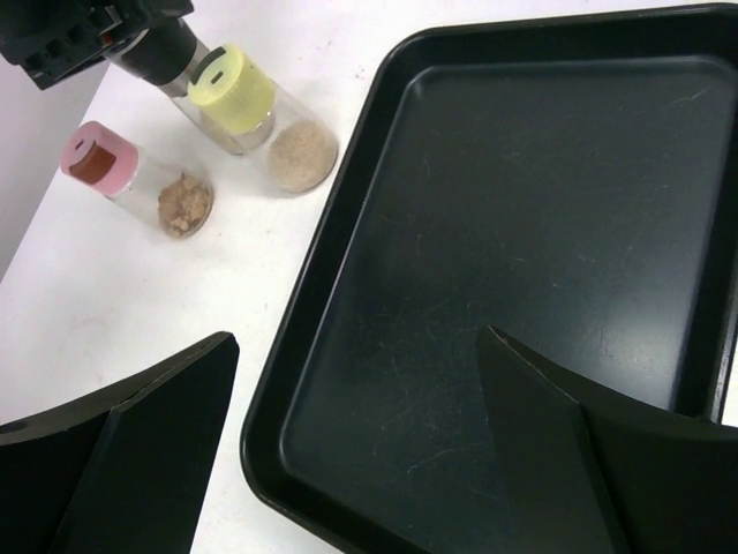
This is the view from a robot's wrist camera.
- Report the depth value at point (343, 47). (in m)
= 0.404
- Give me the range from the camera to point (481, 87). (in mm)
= 324
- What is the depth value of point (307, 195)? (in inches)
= 14.4
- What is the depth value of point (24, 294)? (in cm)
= 51.7
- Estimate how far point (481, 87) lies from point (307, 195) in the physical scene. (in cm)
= 15.4
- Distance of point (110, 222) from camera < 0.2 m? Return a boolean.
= False
